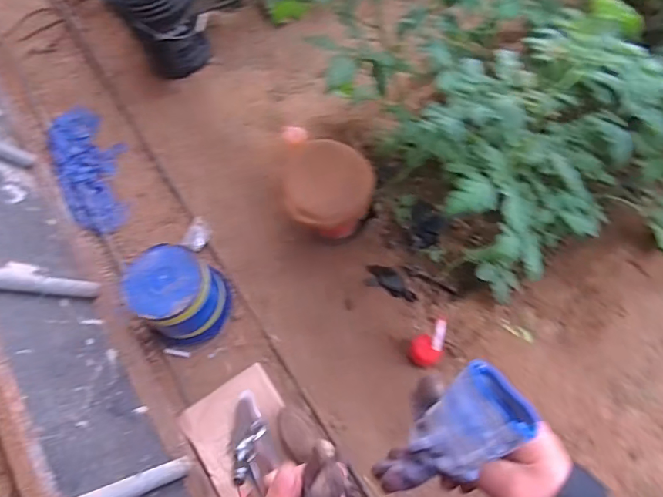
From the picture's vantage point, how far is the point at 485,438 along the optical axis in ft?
1.06

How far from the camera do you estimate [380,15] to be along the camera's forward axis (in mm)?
1220

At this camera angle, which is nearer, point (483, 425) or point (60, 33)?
point (483, 425)

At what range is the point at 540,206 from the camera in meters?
1.00

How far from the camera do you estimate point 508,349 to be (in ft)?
4.49

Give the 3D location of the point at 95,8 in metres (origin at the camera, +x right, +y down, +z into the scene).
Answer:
(-1.042, -1.064, 2.050)

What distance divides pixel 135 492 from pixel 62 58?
177.2 centimetres

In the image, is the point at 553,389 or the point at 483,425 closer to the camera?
the point at 483,425

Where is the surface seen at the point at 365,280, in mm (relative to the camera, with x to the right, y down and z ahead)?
(109, 100, 1456)

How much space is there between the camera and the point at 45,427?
3.384 ft

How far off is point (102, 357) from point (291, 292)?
57.6cm

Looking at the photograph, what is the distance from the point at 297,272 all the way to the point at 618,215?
3.601ft

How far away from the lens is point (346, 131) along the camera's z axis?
5.350 feet

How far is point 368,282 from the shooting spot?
4.769ft

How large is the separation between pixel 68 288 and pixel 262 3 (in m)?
1.41

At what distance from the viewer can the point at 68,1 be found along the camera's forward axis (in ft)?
7.05

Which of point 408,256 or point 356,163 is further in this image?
point 408,256

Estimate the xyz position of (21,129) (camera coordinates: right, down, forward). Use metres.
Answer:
(-1.175, -0.449, 1.751)

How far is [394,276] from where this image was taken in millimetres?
1465

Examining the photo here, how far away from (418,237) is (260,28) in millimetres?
1135

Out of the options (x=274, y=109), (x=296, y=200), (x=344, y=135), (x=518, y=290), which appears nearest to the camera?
(x=296, y=200)

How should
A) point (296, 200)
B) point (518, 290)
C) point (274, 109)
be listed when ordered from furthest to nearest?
point (274, 109)
point (518, 290)
point (296, 200)

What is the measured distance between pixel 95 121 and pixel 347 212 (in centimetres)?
117.0
